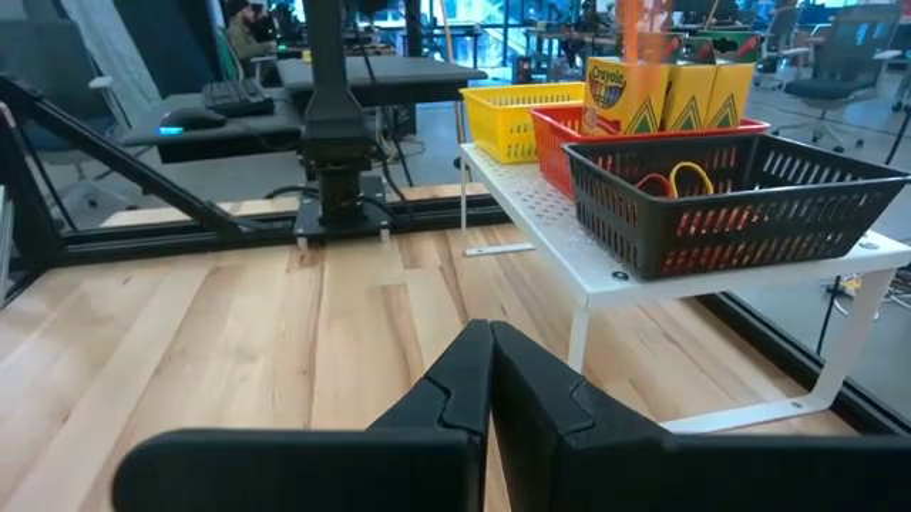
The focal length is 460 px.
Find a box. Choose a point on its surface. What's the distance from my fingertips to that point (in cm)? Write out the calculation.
Where the fingertips would meet: at (496, 338), depth ≈ 10.9 cm
Box: at (735, 44), depth ≈ 32.4 cm
Ahead = object depth - fingertip depth = 32.4 - 10.9 = 21.5 cm
Right of the fingertips ≈ 19.1 cm
Down from the fingertips ≈ -17.1 cm
Distance = √(ahead² + right² + down²) = √(21.5² + 19.1² + (-17.1)²) = 33.5 cm
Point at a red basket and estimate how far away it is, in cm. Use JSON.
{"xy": [564, 130], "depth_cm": 33.1}
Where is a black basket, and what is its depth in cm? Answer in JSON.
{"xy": [794, 205], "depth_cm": 22.7}
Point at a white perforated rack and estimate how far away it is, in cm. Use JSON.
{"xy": [535, 205], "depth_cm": 35.3}
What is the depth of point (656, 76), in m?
0.312
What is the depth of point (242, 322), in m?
0.458
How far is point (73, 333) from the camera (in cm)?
44.5
